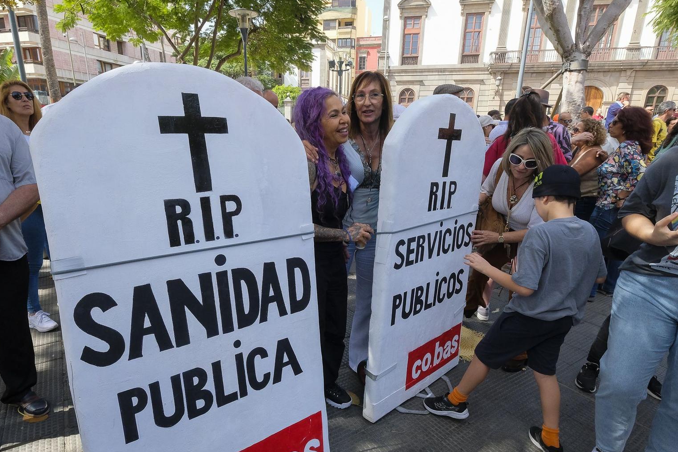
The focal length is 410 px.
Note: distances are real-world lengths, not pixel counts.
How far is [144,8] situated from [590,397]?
1311 cm

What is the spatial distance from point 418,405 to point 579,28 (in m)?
10.4

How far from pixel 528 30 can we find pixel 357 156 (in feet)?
42.1

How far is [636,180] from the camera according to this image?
3999 mm

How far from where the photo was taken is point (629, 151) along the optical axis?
390 cm

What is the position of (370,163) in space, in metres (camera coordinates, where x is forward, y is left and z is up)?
(2.46, -0.18, 0.36)

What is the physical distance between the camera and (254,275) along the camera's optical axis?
148 cm

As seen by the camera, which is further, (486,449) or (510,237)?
(510,237)

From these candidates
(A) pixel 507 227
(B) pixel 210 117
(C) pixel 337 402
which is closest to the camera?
(B) pixel 210 117

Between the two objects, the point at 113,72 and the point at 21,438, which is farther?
the point at 21,438

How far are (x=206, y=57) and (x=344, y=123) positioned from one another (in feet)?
54.2

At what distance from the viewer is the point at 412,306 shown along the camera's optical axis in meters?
2.31

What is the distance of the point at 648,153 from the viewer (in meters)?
4.26

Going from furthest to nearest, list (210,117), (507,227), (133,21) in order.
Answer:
(133,21) > (507,227) > (210,117)

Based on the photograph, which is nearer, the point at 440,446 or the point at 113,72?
the point at 113,72

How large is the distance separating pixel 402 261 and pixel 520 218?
3.70 feet

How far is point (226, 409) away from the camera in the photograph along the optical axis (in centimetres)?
143

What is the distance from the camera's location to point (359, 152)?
2.44 m

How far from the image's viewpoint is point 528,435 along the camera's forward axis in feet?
7.55

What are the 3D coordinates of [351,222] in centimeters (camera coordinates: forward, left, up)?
(244, -7, 2)

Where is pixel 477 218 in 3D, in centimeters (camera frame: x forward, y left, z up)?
(319, -105, 5)

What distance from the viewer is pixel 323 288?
7.29 feet

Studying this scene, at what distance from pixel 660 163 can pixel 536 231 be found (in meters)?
0.54
